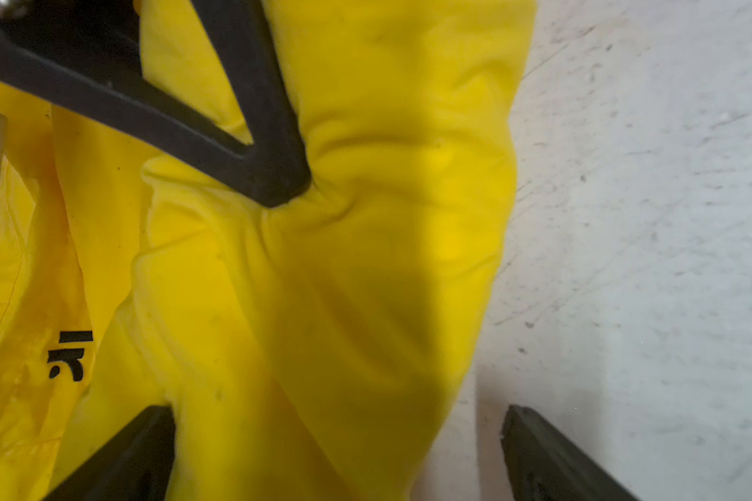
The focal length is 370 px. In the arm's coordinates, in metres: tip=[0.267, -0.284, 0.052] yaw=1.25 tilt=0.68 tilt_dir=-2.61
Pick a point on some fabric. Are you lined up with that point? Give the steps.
Fabric: pixel (292, 321)
Spot straight below the gripper: (399, 364)
Offset right in the image: about -0.005 m
Offset up in the image: about 0.029 m
Image right, in the arm's axes = (cos(yaw), sin(yaw)) = (cos(1.25), sin(1.25)) = (0.315, 0.949)
Image up, in the arm's axes = (-sin(yaw), cos(yaw)) = (-0.949, 0.315)
Move = offset right * image right + offset up * image up = -0.005 * (0.315, 0.949) + 0.029 * (-0.949, 0.315) = (-0.029, 0.004) m
Target = tip + move = (0.267, -0.284) + (-0.029, 0.004) = (0.238, -0.280) m
Length of the move = sqrt((-0.029)^2 + 0.004^2) = 0.029 m
Lined up (within 0.02 m)? 0.029 >= 0.02, so no
